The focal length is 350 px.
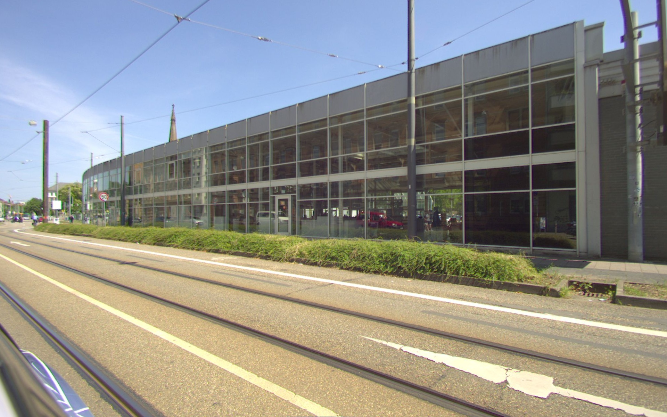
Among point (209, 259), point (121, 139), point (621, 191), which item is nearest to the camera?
point (621, 191)

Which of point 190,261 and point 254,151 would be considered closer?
point 190,261

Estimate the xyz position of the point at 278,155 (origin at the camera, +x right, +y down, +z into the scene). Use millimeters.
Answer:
(-3786, -3891, 26534)

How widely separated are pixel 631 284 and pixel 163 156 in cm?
2952

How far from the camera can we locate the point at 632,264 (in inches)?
358

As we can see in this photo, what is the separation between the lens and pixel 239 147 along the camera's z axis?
23424 millimetres

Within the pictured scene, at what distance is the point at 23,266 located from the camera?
10.4m

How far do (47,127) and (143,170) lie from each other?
842 inches

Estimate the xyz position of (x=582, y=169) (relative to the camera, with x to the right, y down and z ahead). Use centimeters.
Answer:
(765, -111, 1045)

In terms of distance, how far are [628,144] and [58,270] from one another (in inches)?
643

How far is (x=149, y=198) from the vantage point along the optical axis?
29863mm

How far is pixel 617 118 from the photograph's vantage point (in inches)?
392

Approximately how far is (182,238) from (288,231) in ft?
17.0

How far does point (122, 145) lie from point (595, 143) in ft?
118

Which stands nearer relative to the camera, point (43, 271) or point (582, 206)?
point (43, 271)

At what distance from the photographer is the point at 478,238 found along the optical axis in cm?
1337

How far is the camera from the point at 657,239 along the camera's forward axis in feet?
30.8

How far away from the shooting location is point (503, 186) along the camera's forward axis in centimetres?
3606

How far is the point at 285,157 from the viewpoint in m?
30.1

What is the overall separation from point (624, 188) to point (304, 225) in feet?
44.2

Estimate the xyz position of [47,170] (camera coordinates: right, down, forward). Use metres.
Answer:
(-33.67, -4.25, 41.55)

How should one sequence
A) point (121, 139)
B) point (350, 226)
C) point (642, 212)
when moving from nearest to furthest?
point (642, 212)
point (350, 226)
point (121, 139)

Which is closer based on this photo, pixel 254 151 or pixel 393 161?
pixel 254 151
